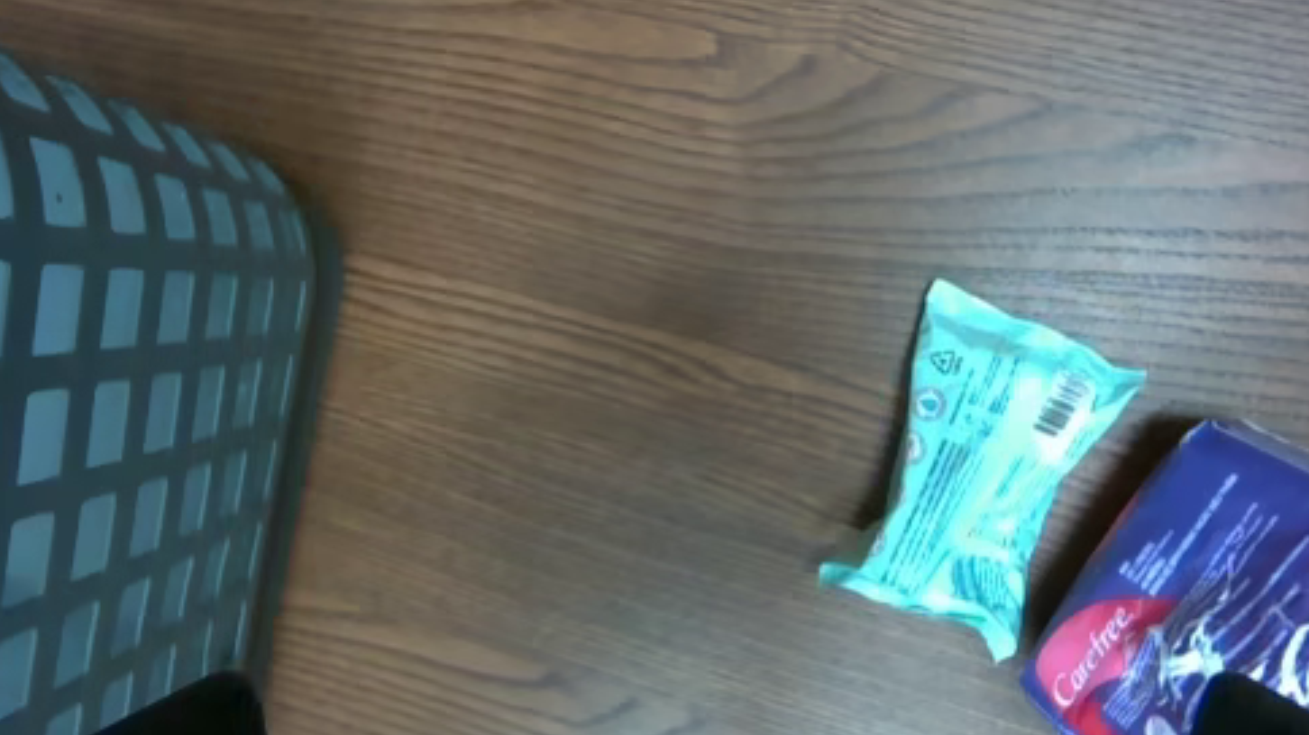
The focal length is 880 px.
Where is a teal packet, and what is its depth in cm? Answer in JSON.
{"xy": [1020, 395], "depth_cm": 32.6}
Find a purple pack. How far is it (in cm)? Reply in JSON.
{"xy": [1280, 574], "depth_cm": 26.8}
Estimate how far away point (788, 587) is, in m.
0.377
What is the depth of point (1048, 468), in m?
0.328
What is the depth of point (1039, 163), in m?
0.340
